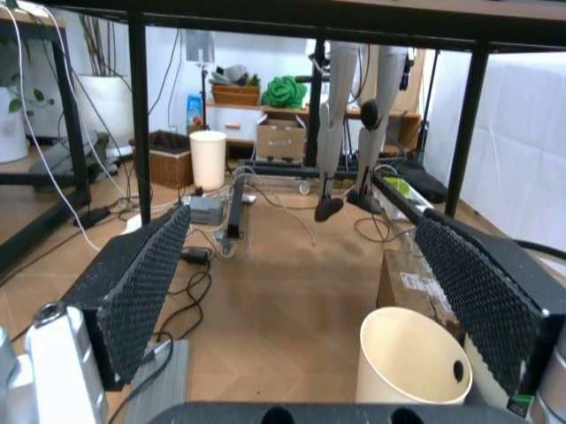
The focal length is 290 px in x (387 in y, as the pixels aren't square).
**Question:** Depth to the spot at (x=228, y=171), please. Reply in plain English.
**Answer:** The camera is 2.20 m from the spot at (x=228, y=171).

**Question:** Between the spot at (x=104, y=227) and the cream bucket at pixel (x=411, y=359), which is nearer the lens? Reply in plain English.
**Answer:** The cream bucket at pixel (x=411, y=359) is closest.

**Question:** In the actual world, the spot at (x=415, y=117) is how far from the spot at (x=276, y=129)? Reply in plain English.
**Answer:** ~1.21 m

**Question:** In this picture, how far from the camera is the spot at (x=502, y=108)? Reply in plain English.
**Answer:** Maybe 1.62 m.

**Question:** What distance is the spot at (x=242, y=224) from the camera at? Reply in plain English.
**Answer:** Approximately 1.63 m.

